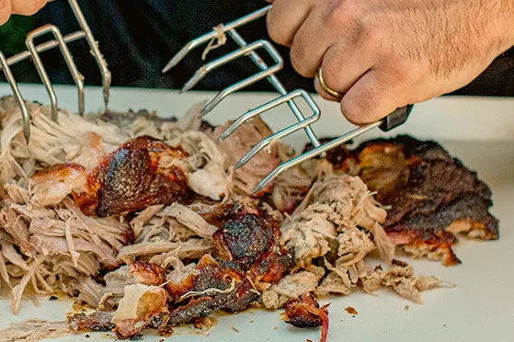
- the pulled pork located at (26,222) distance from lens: 821 mm.
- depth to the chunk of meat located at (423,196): 863 mm.
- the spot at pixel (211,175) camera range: 840 mm.
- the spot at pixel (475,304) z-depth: 813 mm.
